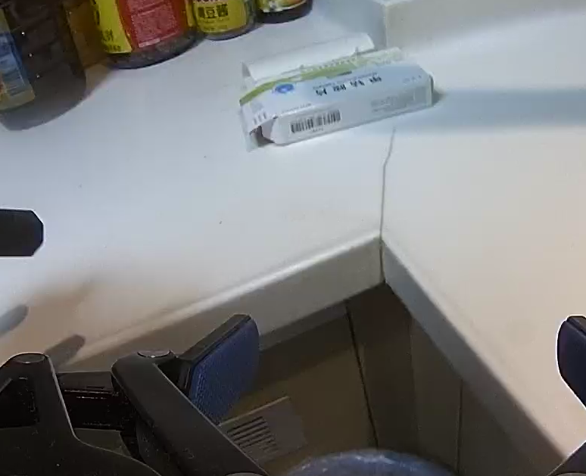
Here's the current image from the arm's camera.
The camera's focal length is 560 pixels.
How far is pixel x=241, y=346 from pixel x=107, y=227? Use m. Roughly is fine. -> approx. 0.28m
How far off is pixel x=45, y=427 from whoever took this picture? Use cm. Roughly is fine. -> approx. 7cm
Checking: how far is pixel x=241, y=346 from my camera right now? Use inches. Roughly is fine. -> approx. 5in
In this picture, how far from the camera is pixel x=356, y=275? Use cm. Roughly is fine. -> approx. 33cm
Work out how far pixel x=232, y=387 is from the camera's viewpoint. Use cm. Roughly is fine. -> approx. 12cm
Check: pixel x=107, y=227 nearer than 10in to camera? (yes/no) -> no
